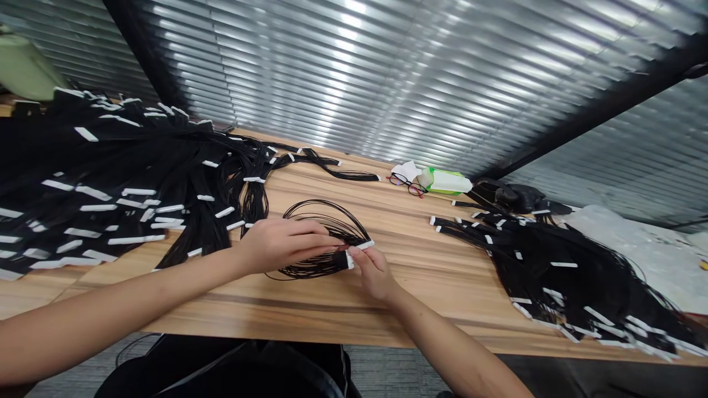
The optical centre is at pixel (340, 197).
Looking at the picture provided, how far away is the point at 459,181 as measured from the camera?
0.528m

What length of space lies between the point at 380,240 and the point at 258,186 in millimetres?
308

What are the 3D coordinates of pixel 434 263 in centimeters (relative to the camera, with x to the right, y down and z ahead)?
(19.7, 18.3, 36.5)

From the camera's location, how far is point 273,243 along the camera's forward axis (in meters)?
0.179

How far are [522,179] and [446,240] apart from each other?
2.102ft

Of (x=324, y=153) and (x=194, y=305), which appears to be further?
(x=324, y=153)

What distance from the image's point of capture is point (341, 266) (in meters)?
0.227

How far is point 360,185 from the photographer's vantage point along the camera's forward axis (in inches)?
19.27

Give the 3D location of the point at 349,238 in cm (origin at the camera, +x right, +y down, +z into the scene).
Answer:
(1.2, 7.3, 23.6)

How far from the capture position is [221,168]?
1.214ft

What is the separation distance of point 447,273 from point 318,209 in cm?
32.8

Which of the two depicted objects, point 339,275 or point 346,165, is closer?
point 339,275

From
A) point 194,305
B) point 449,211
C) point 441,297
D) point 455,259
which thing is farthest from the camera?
point 449,211

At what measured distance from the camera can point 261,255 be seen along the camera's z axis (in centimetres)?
18.1

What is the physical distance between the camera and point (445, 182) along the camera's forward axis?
52.1 centimetres

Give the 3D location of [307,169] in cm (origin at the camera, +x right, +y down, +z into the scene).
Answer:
(-9.1, -10.6, 48.5)

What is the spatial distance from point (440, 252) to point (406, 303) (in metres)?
0.210

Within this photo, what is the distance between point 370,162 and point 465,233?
0.383 metres

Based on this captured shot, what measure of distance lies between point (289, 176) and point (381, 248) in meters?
0.314

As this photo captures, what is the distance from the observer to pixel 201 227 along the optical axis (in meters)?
0.287

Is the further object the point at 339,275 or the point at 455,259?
the point at 455,259

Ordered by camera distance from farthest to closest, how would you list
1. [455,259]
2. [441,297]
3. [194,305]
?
[455,259] → [441,297] → [194,305]

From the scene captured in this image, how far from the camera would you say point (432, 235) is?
420 millimetres
